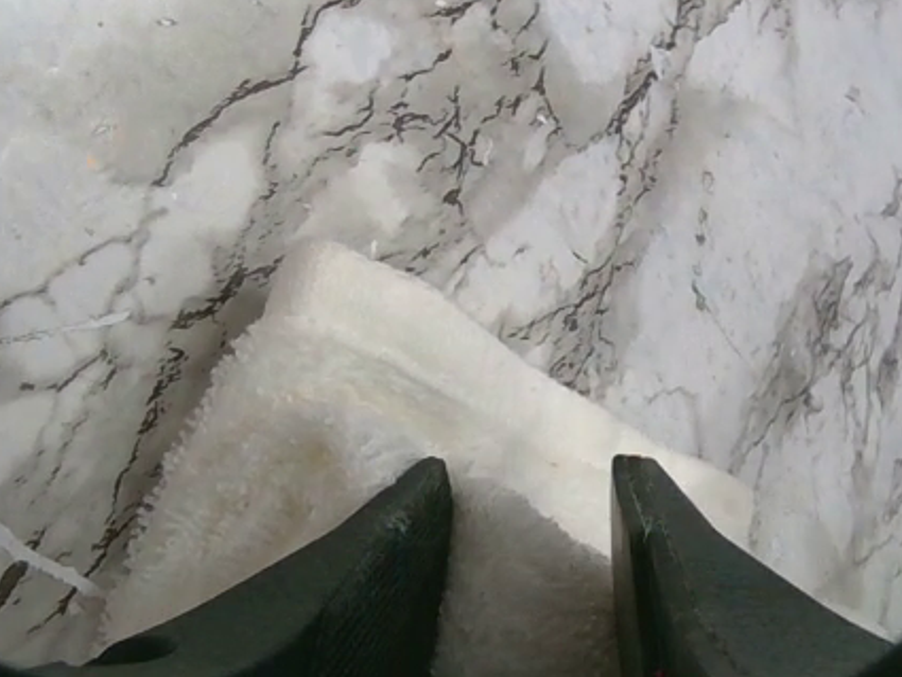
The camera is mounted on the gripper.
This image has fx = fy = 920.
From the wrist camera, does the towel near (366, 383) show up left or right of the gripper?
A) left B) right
A
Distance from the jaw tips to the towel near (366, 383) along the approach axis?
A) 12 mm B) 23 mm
A
